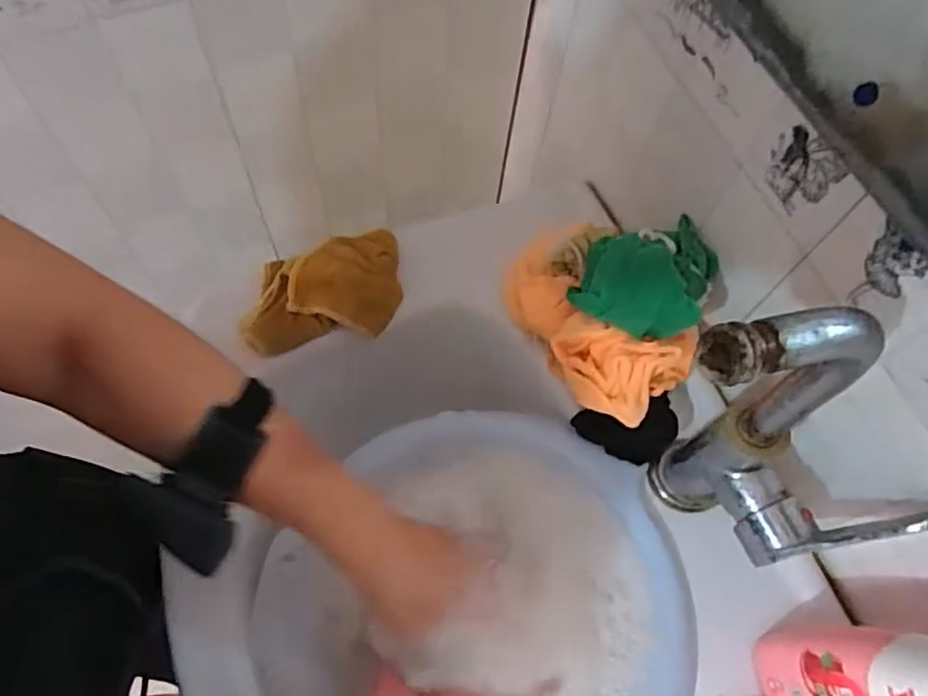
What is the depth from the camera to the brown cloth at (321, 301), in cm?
54.3
